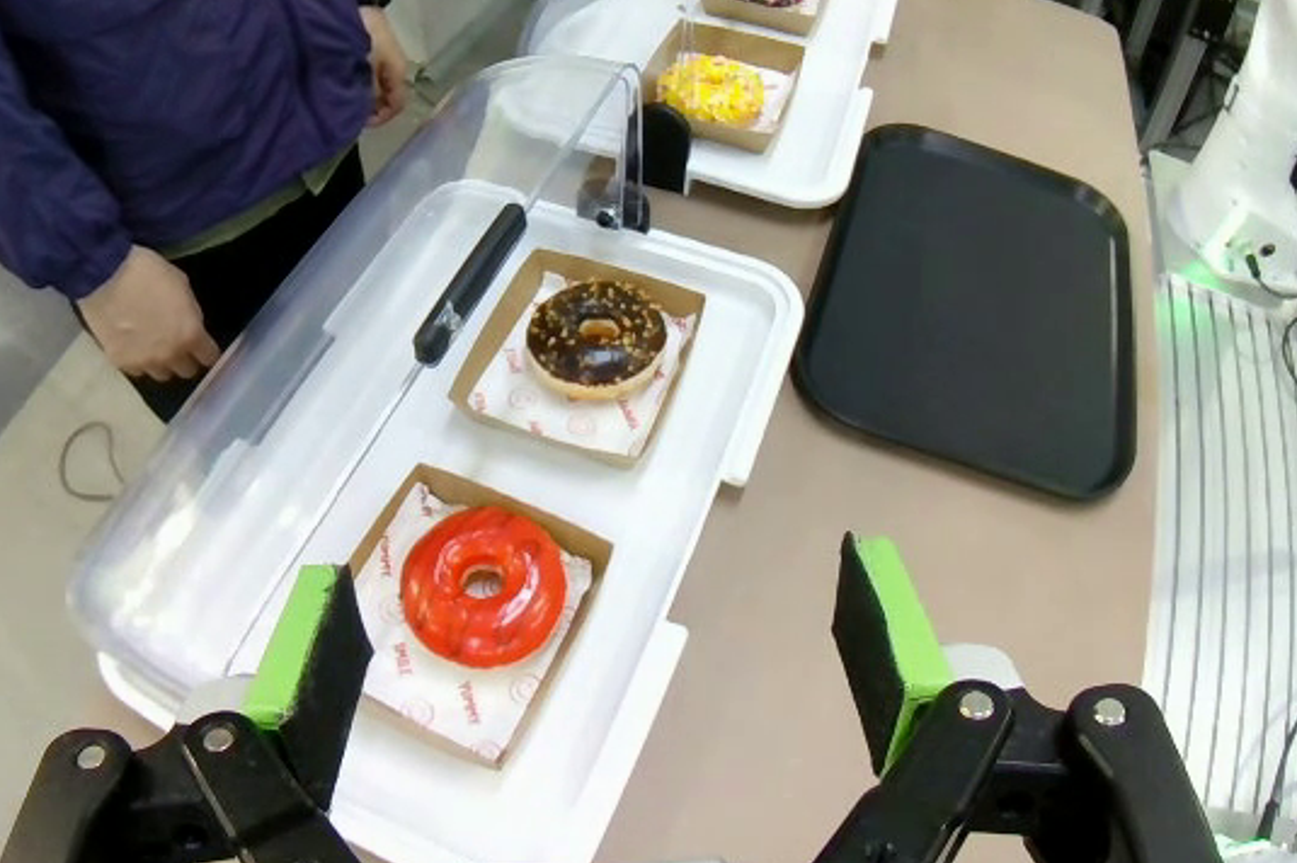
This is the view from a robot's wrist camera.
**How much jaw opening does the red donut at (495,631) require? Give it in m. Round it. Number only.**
0.09

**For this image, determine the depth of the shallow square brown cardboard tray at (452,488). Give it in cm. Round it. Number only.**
51

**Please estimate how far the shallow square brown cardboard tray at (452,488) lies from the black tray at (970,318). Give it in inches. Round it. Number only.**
16

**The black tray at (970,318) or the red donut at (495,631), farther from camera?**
black tray

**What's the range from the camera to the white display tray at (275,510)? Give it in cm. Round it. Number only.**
53

